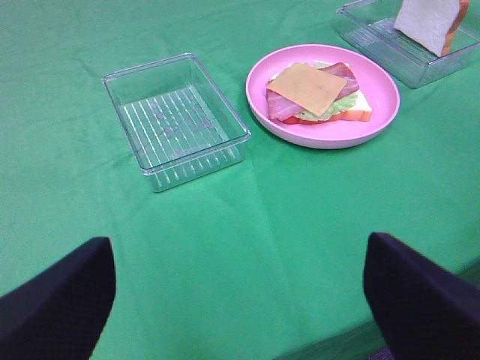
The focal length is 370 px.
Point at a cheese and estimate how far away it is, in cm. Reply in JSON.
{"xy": [312, 88], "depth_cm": 51.9}
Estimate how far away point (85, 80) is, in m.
0.575
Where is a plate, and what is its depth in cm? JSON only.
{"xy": [339, 134], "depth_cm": 49.8}
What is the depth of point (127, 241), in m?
0.398
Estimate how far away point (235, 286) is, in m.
0.367
